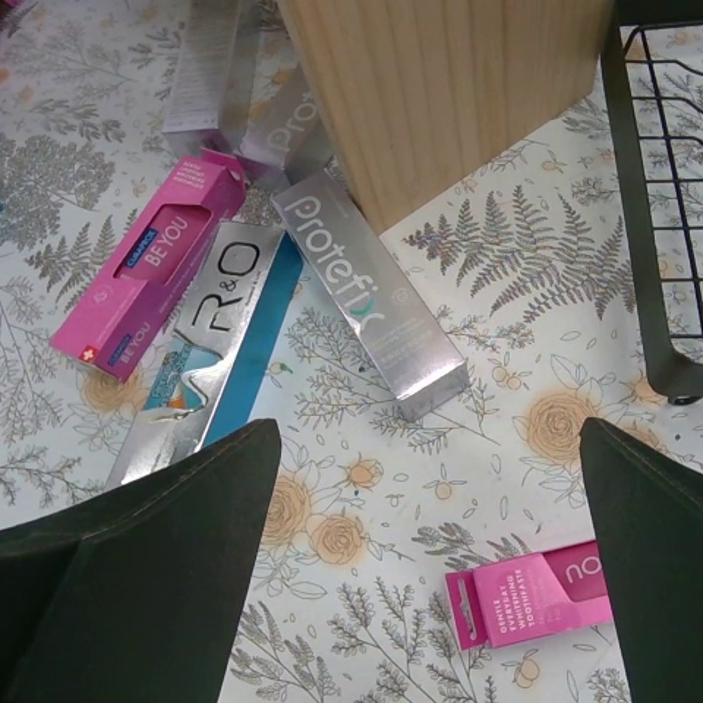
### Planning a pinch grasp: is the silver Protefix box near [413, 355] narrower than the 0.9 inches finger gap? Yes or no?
No

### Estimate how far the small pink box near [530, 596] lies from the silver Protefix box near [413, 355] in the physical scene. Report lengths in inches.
5.3 inches

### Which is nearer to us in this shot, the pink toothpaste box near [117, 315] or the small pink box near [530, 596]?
The small pink box

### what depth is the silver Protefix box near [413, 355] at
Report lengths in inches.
12.4 inches

